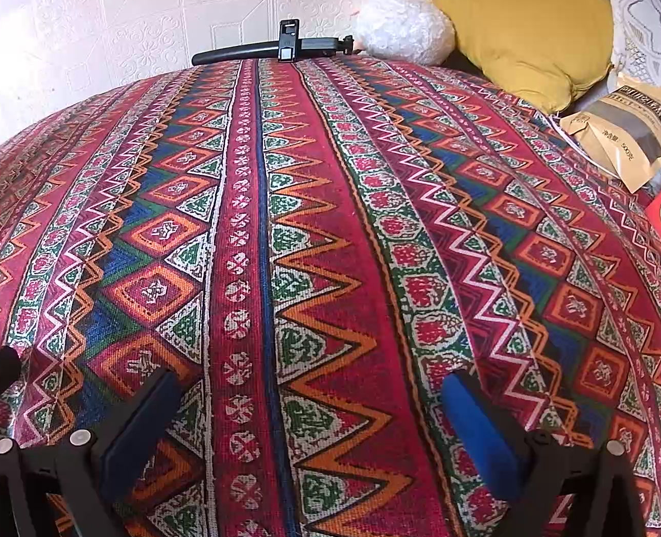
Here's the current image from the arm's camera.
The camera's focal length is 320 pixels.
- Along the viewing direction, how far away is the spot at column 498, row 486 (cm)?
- 6.2 cm
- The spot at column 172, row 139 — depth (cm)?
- 22.4 cm
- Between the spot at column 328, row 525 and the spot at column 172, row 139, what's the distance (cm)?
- 27.7 cm
